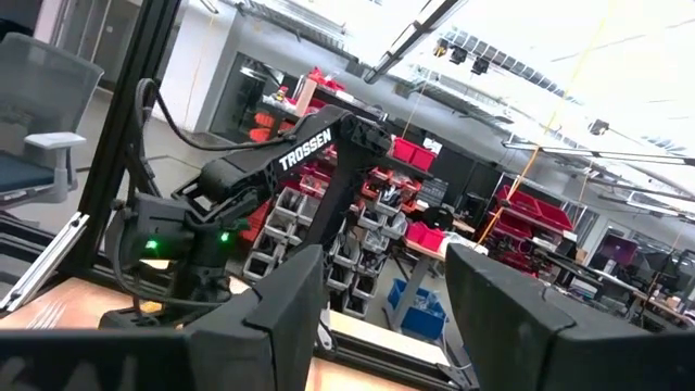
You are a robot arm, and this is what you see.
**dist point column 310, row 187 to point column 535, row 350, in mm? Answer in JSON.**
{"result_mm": 2228}

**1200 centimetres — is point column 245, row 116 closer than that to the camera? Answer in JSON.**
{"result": true}

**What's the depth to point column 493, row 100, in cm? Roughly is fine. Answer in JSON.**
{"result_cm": 497}

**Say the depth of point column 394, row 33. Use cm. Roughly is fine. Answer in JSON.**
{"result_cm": 454}

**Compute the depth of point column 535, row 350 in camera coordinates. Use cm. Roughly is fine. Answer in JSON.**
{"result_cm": 6}

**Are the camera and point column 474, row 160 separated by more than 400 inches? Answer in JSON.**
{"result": false}

